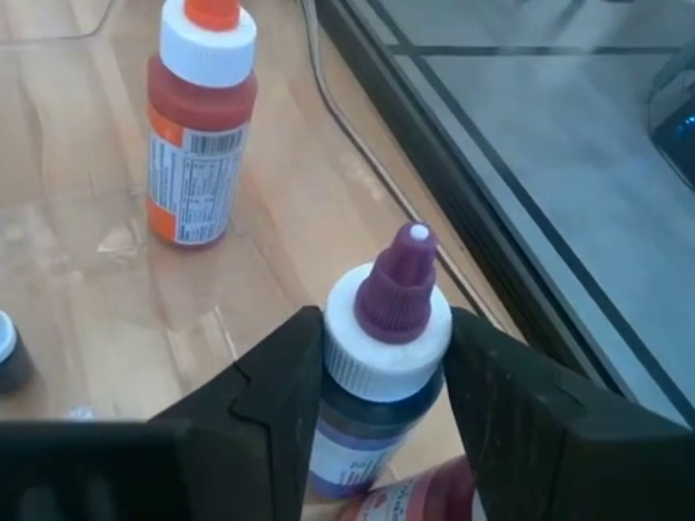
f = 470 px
1. the spot at pixel (390, 333) further from lens than the spot at pixel (141, 385)
Answer yes or no.
No
2. the spot at pixel (309, 175) further from lens than the spot at pixel (297, 332)
Answer yes or no.
Yes
3. The spot at pixel (180, 311) is how far from the camera? Roughly is fine.
7 inches
4. how far away is the spot at pixel (264, 255) from the camera in this shot
Roughly is fine.
8 inches
